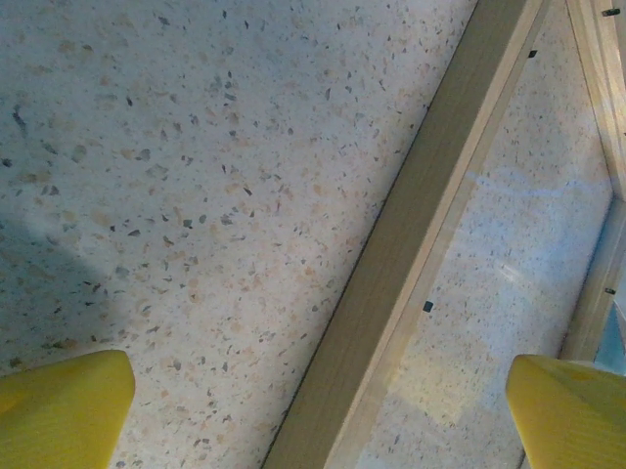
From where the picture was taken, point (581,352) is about 369 mm away.
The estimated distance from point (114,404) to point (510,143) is 237 mm.
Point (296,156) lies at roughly 130 mm from the camera.
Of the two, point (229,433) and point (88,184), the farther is point (229,433).
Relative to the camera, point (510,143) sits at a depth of 228 mm.
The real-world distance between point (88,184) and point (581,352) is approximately 441 mm.
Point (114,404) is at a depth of 87 mm.
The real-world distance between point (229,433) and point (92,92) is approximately 115 mm.
